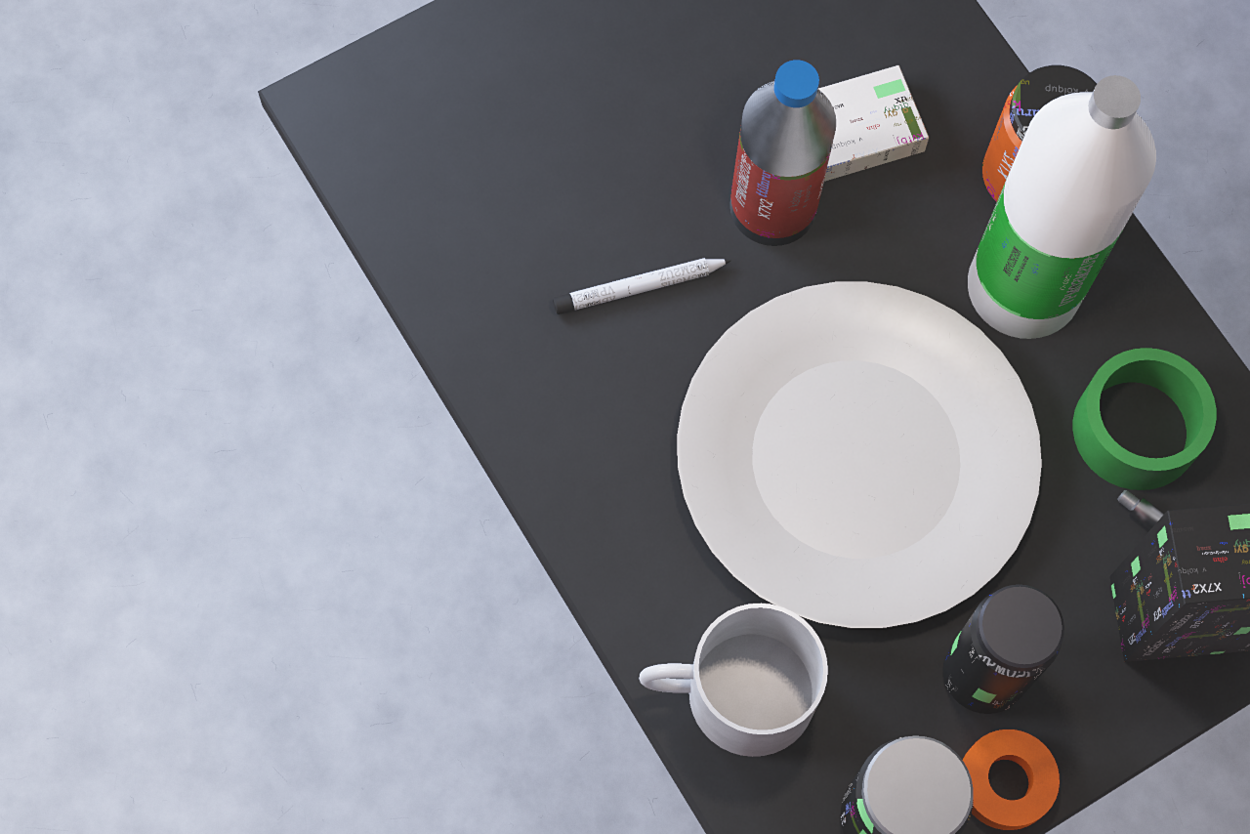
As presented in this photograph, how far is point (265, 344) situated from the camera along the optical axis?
8.428 feet

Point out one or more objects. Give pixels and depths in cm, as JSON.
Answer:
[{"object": "marker", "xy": [636, 284], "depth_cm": 165.7}, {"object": "mug", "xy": [750, 679], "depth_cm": 156.8}]

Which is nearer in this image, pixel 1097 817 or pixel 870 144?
pixel 870 144

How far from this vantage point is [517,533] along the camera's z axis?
98.35 inches

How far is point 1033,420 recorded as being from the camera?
1.616 meters

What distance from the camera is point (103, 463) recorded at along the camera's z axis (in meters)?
2.518

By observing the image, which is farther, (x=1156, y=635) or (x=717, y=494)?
(x=717, y=494)

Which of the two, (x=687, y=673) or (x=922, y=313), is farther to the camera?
(x=922, y=313)

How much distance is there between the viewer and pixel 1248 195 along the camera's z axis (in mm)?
2650

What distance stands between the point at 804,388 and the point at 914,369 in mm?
85

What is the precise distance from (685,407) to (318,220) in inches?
43.75

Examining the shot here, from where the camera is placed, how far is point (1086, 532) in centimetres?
161.2

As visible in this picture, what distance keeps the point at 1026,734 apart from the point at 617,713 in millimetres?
942

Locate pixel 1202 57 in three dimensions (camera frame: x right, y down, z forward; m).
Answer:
(0.716, -0.446, 2.711)

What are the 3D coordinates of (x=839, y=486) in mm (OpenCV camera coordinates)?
(158, 52, 1617)

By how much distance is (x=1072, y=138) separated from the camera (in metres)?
1.415

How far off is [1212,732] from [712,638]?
109.7 cm

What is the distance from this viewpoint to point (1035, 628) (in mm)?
1436
